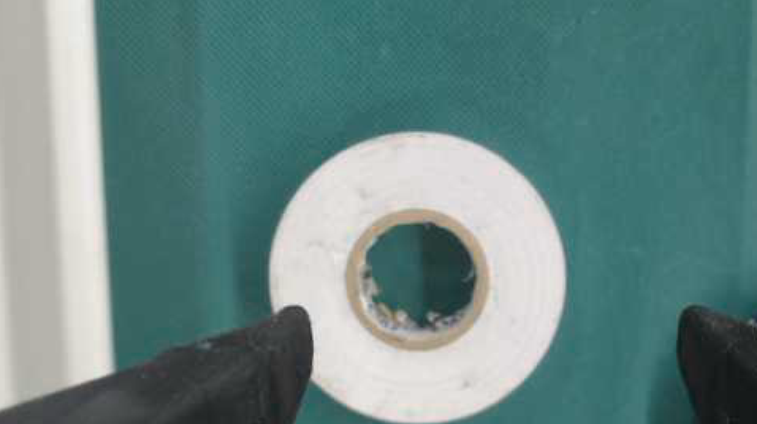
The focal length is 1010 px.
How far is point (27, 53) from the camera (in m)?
0.266
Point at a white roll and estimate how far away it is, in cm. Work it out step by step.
Position in the image: (398, 372)
Edges: (350, 147), (490, 404)
Size in the image = sqrt((490 - 350)**2 + (404 - 147)**2) = 293 px
Physical size ~ 7.6 cm
Distance = focal length * physical size / size in the image = 1010 * 7.6 / 293 = 26.2 cm
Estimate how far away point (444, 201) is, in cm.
25.7
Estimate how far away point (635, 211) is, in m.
0.277
